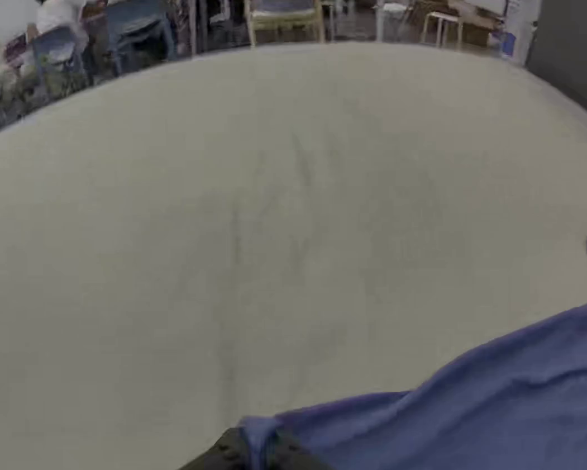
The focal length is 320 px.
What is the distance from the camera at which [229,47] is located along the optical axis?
121.44 inches

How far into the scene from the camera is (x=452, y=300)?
0.263 m

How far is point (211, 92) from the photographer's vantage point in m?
0.625

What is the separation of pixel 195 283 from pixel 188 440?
142mm

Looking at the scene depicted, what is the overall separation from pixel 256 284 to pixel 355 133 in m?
0.302

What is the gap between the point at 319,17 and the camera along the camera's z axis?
213.6 centimetres

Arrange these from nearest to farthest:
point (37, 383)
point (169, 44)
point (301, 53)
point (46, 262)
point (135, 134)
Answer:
point (37, 383)
point (46, 262)
point (135, 134)
point (301, 53)
point (169, 44)

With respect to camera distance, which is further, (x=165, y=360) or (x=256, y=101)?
(x=256, y=101)

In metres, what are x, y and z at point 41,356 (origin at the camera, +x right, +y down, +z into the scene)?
(-0.245, 0.109, 0.226)

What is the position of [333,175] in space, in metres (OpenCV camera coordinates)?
(0.050, -0.073, 0.388)

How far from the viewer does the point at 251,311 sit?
260 mm

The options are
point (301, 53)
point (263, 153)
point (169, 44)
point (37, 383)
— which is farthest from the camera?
point (169, 44)

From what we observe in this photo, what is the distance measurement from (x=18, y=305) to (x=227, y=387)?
27.8cm

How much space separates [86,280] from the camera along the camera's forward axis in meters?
0.289

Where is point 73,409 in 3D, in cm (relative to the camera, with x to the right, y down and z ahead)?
(-18.4, 14.0, 19.3)

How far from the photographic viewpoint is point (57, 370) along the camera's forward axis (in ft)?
0.712

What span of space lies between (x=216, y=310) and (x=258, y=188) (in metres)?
0.167

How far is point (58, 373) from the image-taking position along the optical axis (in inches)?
8.48

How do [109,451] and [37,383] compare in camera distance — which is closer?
[109,451]

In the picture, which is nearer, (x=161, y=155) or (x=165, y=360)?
(x=165, y=360)

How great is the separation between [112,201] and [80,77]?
3359 millimetres

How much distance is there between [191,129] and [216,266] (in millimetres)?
309

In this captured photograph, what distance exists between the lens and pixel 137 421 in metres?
0.191
